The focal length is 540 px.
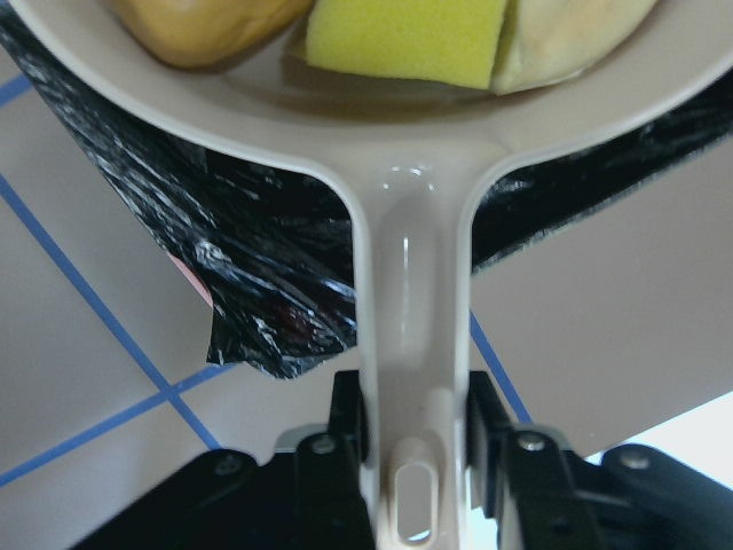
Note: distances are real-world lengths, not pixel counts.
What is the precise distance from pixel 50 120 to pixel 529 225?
314 mm

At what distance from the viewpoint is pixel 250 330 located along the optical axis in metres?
0.29

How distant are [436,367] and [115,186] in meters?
0.20

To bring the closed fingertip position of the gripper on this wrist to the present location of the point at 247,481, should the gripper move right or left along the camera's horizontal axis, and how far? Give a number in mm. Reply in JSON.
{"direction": "left", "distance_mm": 36}

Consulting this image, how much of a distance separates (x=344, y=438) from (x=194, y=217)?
19.1cm

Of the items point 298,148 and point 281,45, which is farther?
point 281,45

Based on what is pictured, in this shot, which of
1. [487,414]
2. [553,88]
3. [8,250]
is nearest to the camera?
[487,414]

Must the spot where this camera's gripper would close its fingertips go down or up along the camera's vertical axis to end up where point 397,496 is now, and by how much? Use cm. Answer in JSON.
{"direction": "down", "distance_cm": 2.4}

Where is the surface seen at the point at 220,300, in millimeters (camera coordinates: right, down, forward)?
(-83, 14, 288)

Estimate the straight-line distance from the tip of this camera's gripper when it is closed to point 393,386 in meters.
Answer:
0.01

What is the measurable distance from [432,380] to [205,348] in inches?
11.97

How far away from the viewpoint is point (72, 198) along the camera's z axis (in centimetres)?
36.9

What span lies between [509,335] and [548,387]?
6.2 cm

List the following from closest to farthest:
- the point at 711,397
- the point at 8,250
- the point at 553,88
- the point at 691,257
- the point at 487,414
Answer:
1. the point at 487,414
2. the point at 553,88
3. the point at 8,250
4. the point at 691,257
5. the point at 711,397

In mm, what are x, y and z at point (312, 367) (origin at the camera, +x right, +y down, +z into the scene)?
(-37, 54, 308)

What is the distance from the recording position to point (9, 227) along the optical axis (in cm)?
37.3

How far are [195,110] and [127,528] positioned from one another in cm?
10.8

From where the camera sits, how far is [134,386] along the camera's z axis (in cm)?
42.0

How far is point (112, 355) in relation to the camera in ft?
1.34

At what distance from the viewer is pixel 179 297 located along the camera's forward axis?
397 mm

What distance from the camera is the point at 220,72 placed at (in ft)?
0.59

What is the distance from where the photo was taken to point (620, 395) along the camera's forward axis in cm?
45.2

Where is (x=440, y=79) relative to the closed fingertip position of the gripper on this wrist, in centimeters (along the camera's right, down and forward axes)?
(0.9, -9.9, 0.8)

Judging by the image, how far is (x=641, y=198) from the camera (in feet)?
1.29

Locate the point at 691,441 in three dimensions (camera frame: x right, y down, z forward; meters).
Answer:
(0.282, 0.150, 0.475)

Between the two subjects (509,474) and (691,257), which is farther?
(691,257)

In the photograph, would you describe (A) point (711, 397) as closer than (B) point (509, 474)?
No
